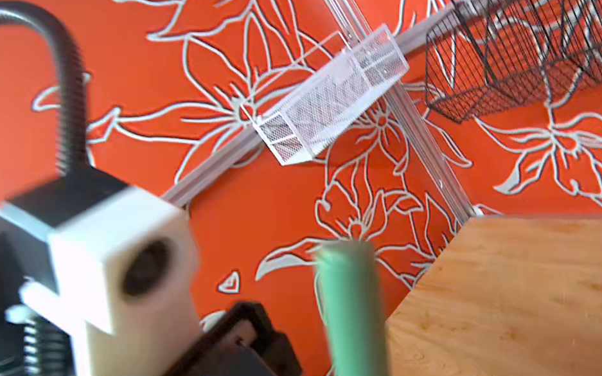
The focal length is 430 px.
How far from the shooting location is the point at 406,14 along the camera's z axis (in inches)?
30.16

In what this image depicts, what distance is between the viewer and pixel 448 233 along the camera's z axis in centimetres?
96.6

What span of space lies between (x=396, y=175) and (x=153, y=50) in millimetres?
500

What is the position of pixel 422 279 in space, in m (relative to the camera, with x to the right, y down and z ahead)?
(0.257, 0.181, 0.868)

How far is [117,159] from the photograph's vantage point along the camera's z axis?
0.738m

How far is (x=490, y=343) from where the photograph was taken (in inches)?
23.58

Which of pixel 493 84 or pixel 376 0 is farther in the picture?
pixel 376 0

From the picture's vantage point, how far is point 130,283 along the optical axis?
140 millimetres

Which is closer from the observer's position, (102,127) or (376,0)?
(102,127)

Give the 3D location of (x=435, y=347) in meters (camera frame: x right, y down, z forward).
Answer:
(0.224, 0.249, 0.677)

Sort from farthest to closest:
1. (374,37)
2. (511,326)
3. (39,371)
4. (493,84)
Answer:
(374,37) → (493,84) → (511,326) → (39,371)

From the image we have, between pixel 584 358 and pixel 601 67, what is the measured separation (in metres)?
0.365

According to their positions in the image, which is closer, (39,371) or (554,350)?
(39,371)

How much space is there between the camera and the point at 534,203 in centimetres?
77.5

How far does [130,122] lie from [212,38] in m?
0.194

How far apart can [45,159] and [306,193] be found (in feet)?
1.321

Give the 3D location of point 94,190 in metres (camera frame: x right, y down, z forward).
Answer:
(-0.063, 0.001, 0.151)

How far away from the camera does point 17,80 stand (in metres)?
0.702

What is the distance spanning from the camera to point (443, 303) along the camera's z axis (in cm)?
75.5

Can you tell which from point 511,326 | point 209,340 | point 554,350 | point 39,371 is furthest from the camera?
point 511,326

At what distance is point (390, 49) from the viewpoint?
29.34 inches

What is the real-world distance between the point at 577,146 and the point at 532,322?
28.0cm

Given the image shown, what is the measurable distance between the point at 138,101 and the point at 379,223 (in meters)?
0.486
